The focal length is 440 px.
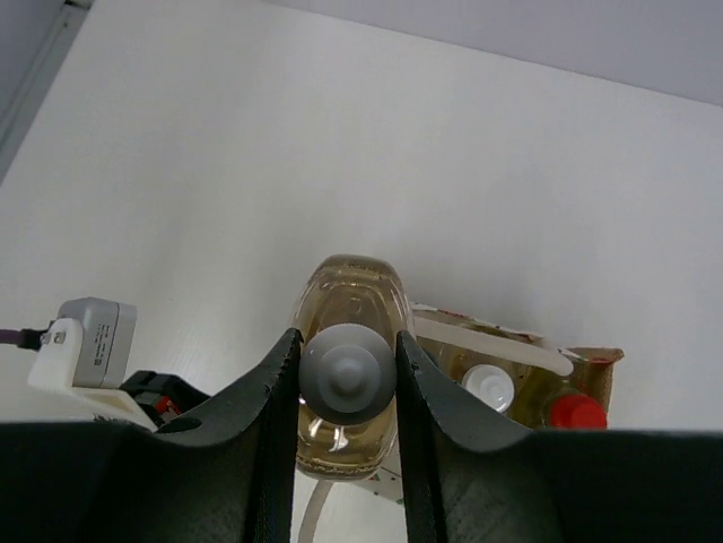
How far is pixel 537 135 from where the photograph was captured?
0.517 m

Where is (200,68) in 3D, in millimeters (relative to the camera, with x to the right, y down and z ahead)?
(-208, -268, 569)

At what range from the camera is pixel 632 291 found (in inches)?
18.49

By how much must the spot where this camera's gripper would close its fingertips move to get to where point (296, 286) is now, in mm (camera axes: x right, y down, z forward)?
(-68, -7, 345)

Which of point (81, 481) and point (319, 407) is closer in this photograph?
point (81, 481)

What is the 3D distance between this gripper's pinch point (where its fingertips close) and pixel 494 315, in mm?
356

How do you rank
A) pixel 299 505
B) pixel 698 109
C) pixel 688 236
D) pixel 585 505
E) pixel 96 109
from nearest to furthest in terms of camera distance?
pixel 585 505
pixel 299 505
pixel 688 236
pixel 698 109
pixel 96 109

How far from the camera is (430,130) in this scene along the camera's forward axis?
527mm

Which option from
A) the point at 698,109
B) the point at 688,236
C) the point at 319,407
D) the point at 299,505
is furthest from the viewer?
the point at 698,109

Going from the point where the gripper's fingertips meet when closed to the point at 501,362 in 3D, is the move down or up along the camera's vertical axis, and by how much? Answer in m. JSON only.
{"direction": "down", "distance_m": 0.040}

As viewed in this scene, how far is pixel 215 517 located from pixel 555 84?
596 mm

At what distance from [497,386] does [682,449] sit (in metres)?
0.259

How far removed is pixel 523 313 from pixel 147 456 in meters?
0.472

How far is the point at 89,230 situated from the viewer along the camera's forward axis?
20.76 inches

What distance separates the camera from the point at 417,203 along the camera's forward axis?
19.97 inches

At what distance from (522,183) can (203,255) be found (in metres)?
0.375

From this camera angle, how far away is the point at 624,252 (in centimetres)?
47.9

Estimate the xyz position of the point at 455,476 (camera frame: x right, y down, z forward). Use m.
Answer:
(0.013, 0.028, 0.061)

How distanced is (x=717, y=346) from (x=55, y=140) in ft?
2.643

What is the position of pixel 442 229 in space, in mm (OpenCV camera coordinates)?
(91, -52, 498)

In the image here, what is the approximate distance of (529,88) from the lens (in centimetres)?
53.1

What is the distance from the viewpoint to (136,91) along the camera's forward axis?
568mm

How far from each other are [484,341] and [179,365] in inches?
14.84

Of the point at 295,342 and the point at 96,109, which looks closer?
the point at 295,342

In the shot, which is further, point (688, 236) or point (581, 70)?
point (581, 70)

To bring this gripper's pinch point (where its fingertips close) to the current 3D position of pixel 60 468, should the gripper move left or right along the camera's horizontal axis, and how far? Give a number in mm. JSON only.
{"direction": "left", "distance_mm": 19}

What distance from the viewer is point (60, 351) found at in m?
0.202
